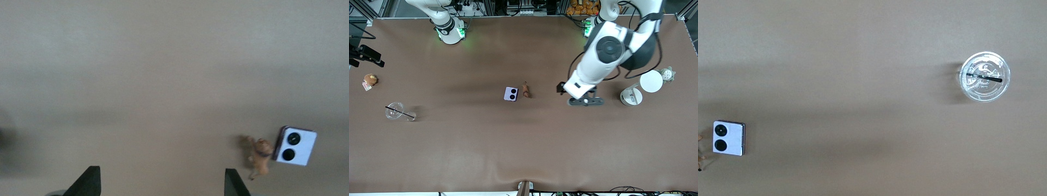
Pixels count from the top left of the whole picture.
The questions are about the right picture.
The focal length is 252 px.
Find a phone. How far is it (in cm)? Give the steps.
Location: (728, 138)
Edges: (712, 137), (744, 139)
Span in the image = sqrt((744 - 712)^2 + (139 - 137)^2) = 32 px
Actual span: about 8.3 cm
Depth = focal length * actual span / span in the image = 252 * 8.3 / 32 = 65.4 cm
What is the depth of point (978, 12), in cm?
59.9
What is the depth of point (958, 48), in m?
0.614
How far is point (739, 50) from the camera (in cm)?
62.7
